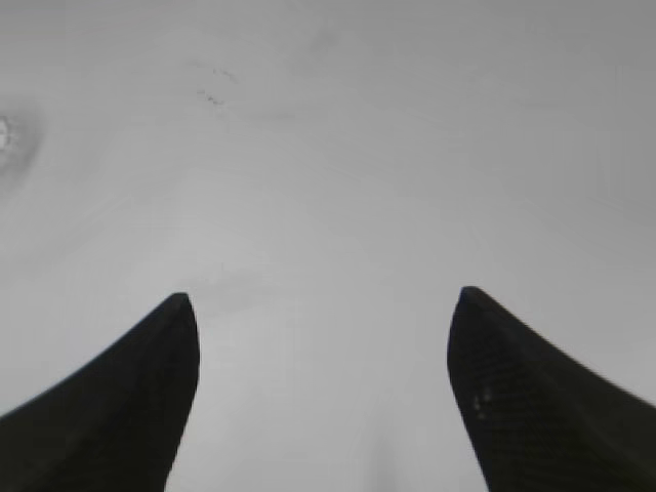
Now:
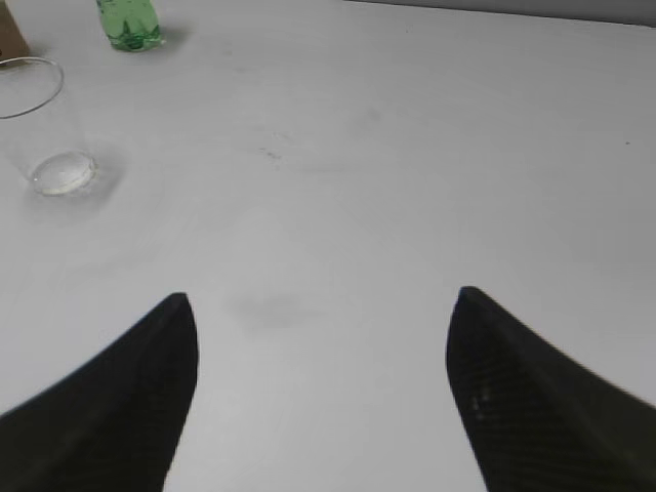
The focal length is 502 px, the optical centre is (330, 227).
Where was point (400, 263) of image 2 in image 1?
[363, 225]
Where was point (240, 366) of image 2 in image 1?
hidden
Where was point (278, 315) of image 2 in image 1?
[231, 296]
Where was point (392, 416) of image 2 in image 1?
[358, 400]
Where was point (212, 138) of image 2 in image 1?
[139, 80]
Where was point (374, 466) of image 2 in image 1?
[342, 456]
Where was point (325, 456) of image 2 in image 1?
[291, 450]
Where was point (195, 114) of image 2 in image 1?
[116, 48]
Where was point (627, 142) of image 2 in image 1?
[614, 58]
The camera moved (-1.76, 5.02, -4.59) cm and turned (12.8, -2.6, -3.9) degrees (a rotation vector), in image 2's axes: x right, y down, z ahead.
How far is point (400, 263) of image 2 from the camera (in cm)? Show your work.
In image 1: (363, 225)
Lens distortion: small
With the camera's turn undone = (363, 225) rotated by (-12.8, 2.6, 3.9) degrees = (383, 342)
Shift in y = 342 − 263 = 79 px
Pixels from centre = 342 − 227 = 115 px
Depth = (focal length × move down − pixels from centre × move ahead) ÷ shift = (502 × 5.02 − 115 × (-4.59)) ÷ 79 = (2520.04 − (-527.85)) ÷ 79 = 3047.89 ÷ 79 = 38.6 cm
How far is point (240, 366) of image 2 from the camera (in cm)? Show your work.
In image 1: hidden, so can't triangulate
Depth by eye ≈ 33.4 cm
